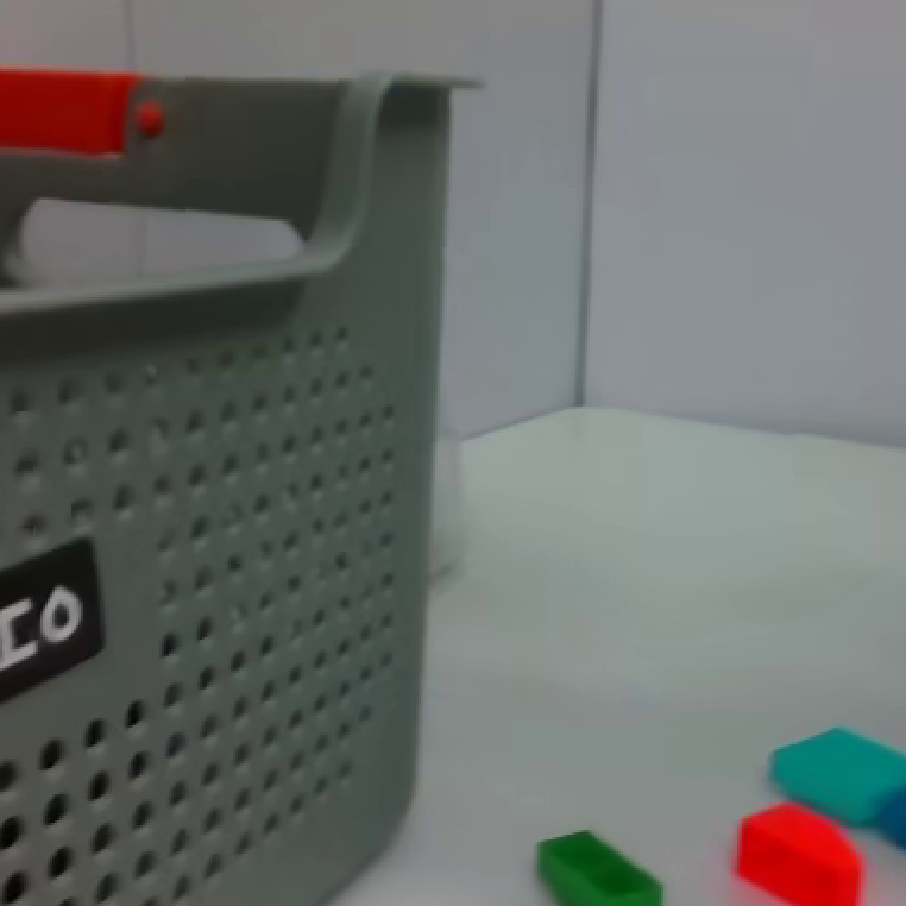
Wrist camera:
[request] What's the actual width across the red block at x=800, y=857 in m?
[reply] 0.022
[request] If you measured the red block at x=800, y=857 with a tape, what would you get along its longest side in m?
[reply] 0.031
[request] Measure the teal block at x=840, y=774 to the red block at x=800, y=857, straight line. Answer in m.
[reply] 0.055
